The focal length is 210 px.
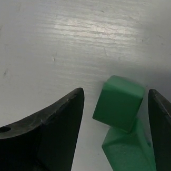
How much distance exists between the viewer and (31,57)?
18.9 centimetres

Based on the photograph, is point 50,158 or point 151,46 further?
point 151,46

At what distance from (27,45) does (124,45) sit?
8.4 centimetres

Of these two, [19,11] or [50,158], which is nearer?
[50,158]

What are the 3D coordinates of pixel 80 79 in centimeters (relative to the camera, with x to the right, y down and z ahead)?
(-0.4, -0.6, 17.9)

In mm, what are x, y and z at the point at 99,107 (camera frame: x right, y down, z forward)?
(10, 16, 150)

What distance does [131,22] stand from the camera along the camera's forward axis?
15.6 cm

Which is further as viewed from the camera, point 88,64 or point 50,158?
point 88,64

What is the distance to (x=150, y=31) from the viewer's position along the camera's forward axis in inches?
6.01

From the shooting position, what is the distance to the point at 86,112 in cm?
18.5

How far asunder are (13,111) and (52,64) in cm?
5.9

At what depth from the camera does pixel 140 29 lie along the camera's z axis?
6.10 inches

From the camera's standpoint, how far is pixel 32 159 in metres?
0.075

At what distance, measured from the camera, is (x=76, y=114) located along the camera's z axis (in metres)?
0.135

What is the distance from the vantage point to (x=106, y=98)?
0.146m

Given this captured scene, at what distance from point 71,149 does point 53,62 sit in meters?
0.084

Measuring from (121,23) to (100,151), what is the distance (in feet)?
0.371
